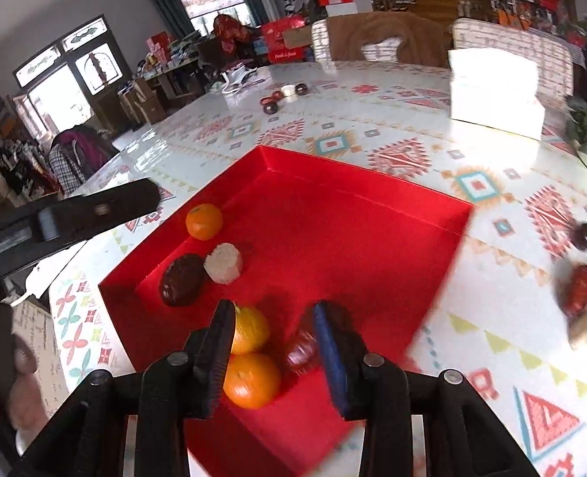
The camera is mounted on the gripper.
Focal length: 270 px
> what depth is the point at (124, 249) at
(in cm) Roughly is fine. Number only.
30
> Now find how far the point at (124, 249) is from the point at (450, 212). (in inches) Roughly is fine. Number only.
14
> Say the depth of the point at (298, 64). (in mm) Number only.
713
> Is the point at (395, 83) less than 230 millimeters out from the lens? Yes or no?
no
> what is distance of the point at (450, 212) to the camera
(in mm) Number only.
182
